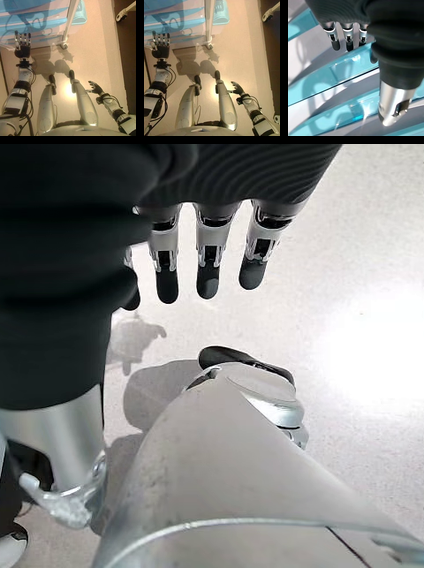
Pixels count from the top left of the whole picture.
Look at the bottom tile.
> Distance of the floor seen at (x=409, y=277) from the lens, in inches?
21 in
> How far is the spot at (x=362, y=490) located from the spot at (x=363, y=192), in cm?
58 cm
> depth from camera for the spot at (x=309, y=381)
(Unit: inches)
23 in
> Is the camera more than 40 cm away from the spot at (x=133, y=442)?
yes
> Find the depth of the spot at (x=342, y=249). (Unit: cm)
56 cm
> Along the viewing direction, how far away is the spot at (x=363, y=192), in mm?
549 mm
